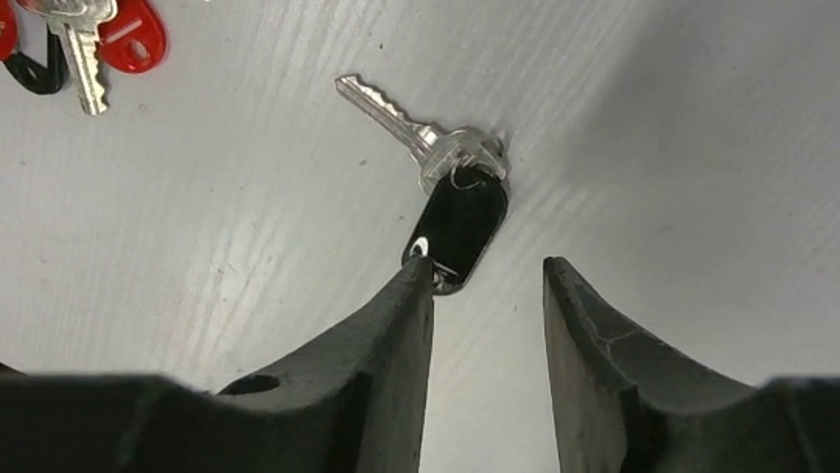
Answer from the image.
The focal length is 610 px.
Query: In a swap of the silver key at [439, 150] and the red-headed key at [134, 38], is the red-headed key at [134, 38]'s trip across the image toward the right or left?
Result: right
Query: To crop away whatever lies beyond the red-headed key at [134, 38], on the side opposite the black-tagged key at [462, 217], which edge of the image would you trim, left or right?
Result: left
